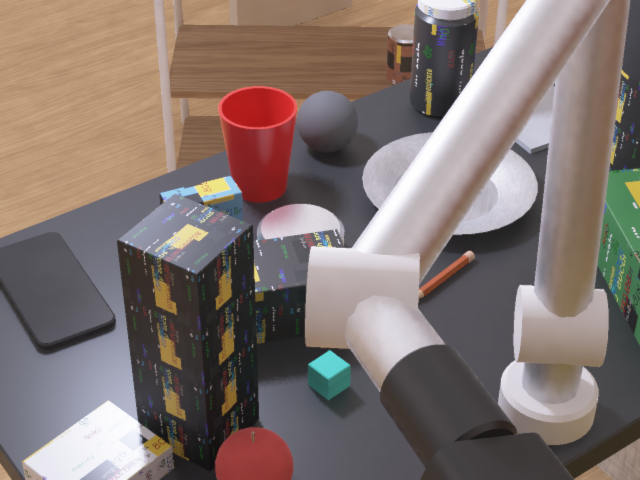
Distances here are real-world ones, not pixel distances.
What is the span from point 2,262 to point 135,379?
27.7 centimetres

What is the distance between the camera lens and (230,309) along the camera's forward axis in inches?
38.53

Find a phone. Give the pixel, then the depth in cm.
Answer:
(52,291), 120.9 cm

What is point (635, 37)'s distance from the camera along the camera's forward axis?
1214mm

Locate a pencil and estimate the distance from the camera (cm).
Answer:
[446,274], 123.3 cm

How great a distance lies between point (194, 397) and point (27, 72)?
2304mm

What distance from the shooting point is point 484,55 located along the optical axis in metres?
1.573

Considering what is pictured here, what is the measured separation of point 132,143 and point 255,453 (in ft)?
6.560

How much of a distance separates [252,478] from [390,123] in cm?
58.0

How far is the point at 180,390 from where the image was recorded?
1.007 m

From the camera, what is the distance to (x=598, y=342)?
1.009m

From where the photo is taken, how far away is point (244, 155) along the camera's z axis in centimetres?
129.2

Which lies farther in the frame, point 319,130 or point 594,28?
point 319,130

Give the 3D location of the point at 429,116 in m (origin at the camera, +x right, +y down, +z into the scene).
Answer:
(0.125, -0.141, 1.465)

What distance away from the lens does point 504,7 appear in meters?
2.475

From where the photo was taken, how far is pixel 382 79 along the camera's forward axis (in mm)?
2655

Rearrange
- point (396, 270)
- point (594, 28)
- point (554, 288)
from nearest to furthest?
point (396, 270) → point (594, 28) → point (554, 288)

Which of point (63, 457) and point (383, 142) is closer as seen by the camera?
point (63, 457)

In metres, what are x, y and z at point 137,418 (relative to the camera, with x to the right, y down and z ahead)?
(-0.155, 0.152, 1.094)
